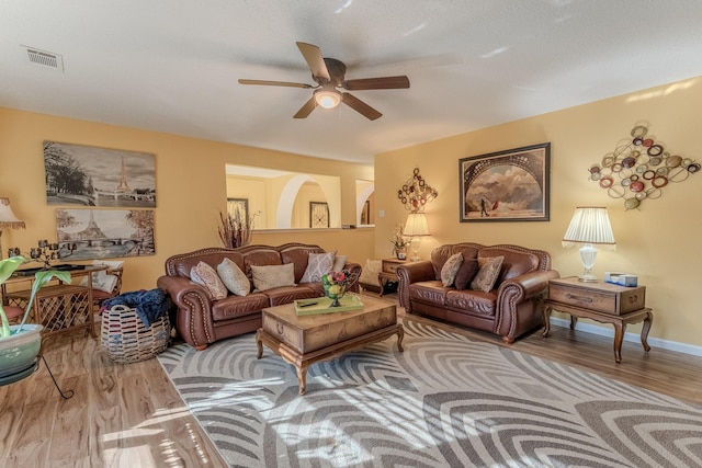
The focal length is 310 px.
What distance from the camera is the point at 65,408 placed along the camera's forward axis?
207cm

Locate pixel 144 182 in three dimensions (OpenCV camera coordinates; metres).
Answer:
(-2.83, -0.71, 4.23)

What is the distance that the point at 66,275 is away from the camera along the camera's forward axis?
2133 millimetres

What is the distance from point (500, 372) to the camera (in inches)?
98.7

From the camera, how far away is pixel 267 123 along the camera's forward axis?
3.99 metres

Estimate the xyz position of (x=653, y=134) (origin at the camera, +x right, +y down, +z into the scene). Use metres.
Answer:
(2.97, -0.98, 3.03)

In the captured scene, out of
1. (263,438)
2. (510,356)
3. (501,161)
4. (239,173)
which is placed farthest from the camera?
(239,173)

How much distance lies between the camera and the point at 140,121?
12.6 feet

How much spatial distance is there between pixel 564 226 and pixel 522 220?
458mm

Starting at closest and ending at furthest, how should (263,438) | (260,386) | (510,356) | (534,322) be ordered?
(263,438)
(260,386)
(510,356)
(534,322)

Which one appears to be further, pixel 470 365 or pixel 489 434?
pixel 470 365

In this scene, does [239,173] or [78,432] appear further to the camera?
[239,173]

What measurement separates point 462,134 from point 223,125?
3.36 m

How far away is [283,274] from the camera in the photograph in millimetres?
3855

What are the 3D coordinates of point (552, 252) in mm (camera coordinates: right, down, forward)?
(2468, 229, 3787)

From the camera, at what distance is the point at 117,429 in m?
1.86

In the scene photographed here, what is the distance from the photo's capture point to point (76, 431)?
185cm

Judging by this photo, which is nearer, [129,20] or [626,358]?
[129,20]

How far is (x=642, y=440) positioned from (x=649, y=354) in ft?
5.18

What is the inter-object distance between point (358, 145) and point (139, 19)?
11.6 feet

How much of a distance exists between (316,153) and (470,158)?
2777mm

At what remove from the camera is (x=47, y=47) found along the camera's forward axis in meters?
2.25

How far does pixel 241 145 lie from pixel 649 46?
495cm
